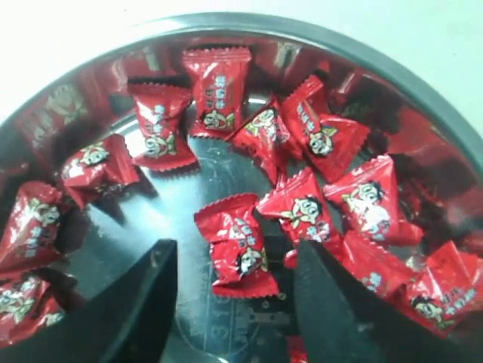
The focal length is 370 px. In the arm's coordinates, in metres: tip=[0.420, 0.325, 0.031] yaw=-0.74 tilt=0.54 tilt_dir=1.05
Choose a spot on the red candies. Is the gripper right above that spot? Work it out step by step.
Red candies: at (236, 243)
Going straight down, the gripper lands at: (247, 257)
Gap right in the picture ≈ -0.005 m
Gap up in the picture ≈ 0.005 m
Picture right, in the arm's axes = (cos(yaw), sin(yaw)) = (cos(-0.74), sin(-0.74)) = (0.738, -0.674)
Picture up, in the arm's axes = (-sin(yaw), cos(yaw)) = (0.674, 0.738)
Move = gap right × picture right + gap up × picture up = -0.005 × (0.738, -0.674) + 0.005 × (0.674, 0.738) = (0.000, 0.007) m
Target = tip + move = (0.420, 0.325) + (0.000, 0.007) = (0.420, 0.332) m
Length of the move = √(0.000² + 0.007²) = 0.007 m
Lined up (within 0.02 m)? 0.007 < 0.02, so yes
